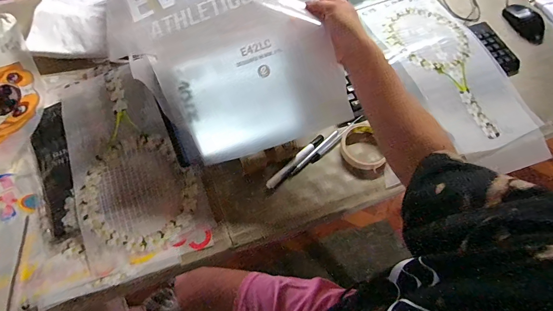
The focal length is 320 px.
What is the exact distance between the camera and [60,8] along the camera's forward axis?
72.4 cm

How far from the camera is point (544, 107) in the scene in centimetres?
73.9

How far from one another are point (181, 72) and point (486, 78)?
2.042ft

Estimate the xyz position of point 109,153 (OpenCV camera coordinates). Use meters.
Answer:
(-0.288, -0.003, 0.546)

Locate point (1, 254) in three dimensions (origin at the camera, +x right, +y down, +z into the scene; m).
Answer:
(-0.413, 0.150, 0.477)

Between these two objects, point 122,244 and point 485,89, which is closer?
point 122,244

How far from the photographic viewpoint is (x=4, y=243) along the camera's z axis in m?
0.49

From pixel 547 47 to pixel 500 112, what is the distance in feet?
0.85

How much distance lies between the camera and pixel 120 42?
1.679ft

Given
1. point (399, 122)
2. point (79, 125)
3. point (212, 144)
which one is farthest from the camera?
point (79, 125)

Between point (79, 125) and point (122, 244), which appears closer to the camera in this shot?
point (122, 244)

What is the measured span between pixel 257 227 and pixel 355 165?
0.21 meters

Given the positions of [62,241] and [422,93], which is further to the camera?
[422,93]

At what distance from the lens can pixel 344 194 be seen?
55.3 cm

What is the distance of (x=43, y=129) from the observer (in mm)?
578

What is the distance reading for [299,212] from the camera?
0.54m

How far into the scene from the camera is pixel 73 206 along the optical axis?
1.649 feet

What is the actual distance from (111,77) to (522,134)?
81.8 cm

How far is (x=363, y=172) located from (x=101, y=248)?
17.59 inches

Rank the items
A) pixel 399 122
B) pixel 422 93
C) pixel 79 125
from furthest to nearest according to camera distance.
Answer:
pixel 422 93 → pixel 79 125 → pixel 399 122

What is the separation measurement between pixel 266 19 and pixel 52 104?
1.456ft

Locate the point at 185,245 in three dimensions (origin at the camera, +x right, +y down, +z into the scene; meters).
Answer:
(-0.140, 0.140, 0.492)

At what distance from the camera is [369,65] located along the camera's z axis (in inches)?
17.57
